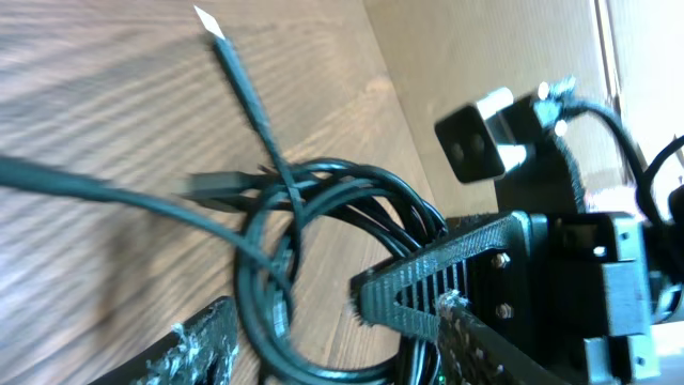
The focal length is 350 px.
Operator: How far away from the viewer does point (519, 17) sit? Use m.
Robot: 0.714 meters.
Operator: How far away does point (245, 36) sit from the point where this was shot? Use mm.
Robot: 320 millimeters.
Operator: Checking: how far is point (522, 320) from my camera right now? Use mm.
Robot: 146 millimeters.
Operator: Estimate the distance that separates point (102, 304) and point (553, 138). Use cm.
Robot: 22.2 centimeters.
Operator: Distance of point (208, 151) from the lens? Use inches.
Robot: 9.5 inches.
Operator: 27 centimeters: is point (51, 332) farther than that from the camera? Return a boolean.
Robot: False
